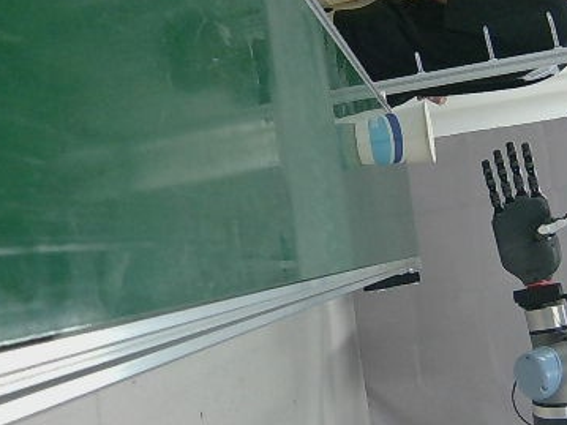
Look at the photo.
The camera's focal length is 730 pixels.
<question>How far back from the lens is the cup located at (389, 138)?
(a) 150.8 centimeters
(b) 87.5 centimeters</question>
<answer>(b)</answer>
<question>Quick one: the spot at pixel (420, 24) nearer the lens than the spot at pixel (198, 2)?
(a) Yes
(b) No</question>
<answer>(b)</answer>
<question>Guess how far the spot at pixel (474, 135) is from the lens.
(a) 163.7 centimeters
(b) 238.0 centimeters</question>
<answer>(a)</answer>
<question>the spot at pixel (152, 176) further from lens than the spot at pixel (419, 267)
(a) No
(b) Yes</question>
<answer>(a)</answer>
